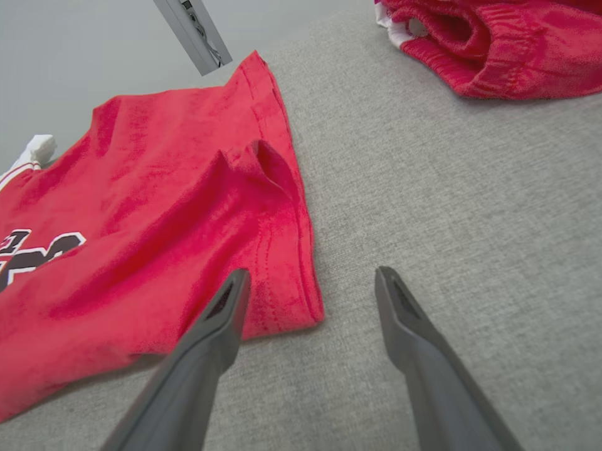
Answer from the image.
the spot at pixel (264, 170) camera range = 13.4 cm
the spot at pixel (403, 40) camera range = 19.7 cm
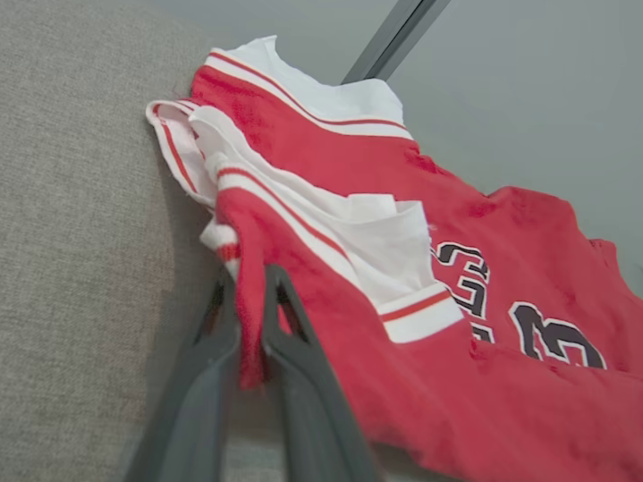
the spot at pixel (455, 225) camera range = 29.0 cm
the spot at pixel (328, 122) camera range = 28.8 cm
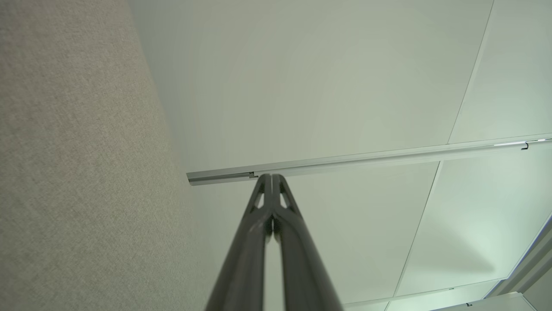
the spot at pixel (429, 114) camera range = 74.3 cm
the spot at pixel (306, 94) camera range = 67.2 cm
